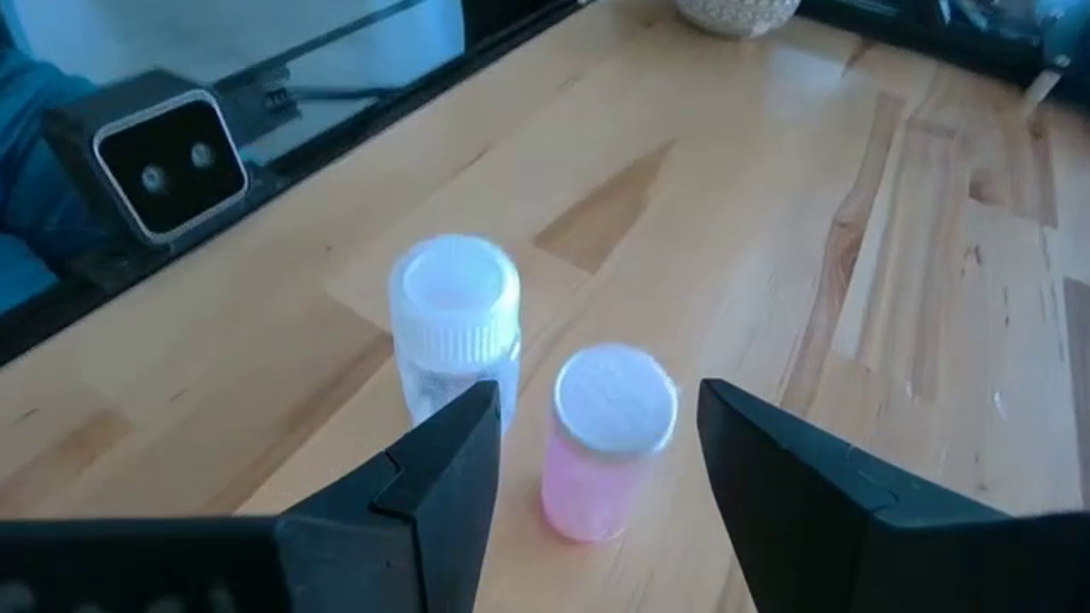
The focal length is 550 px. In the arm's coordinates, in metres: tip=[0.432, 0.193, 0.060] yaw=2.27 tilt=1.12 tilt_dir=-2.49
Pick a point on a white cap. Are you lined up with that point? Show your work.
White cap: pixel (605, 440)
Going straight down, the gripper lands at: (605, 414)
Offset right in the picture ≈ -0.001 m
Offset up in the picture ≈ -0.006 m
Picture right, in the arm's axes = (cos(yaw), sin(yaw)) = (cos(2.27), sin(2.27)) = (-0.644, 0.765)
Picture up, in the arm's axes = (-sin(yaw), cos(yaw)) = (-0.765, -0.644)
Move = offset right × picture right + offset up × picture up = -0.001 × (-0.644, 0.765) + (-0.006) × (-0.765, -0.644) = (0.005, 0.003) m
Goal = tip + move = (0.432, 0.193) + (0.005, 0.003) = (0.437, 0.196) m
Distance to move = √(0.005² + 0.003²) = 0.006 m
Lined up (within 0.02 m)? 0.006 < 0.02, so yes
